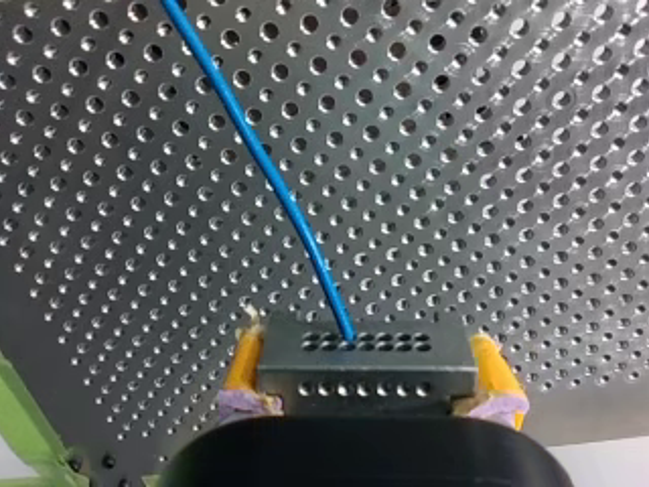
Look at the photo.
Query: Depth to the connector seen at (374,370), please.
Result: 12.9 centimeters
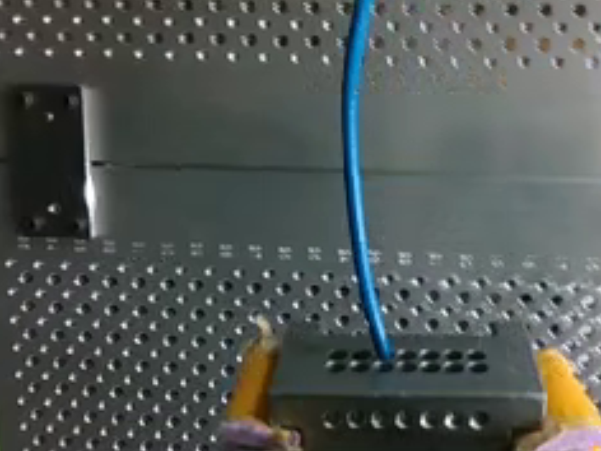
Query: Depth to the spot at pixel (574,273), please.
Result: 46.9 centimeters
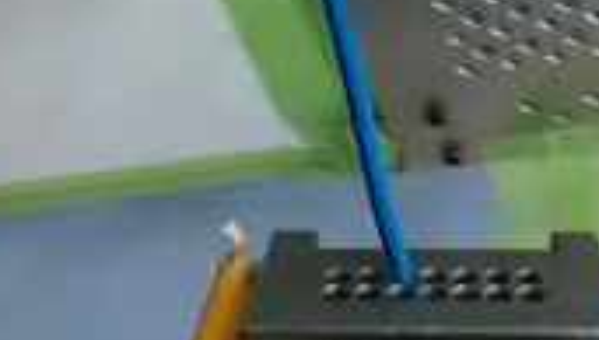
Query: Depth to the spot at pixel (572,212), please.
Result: 50.1 centimeters
